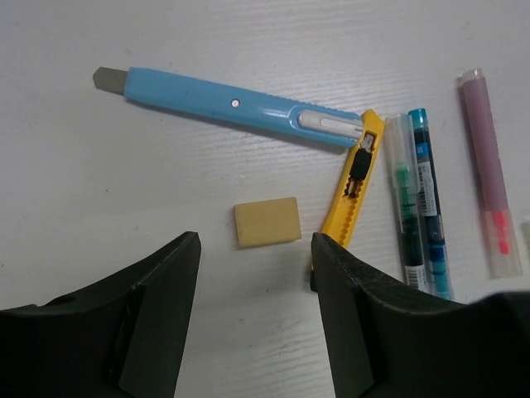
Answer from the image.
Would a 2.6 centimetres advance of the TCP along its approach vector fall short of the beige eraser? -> No.
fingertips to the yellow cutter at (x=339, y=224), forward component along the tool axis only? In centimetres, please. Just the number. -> 2.0
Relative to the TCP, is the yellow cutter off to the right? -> Yes.
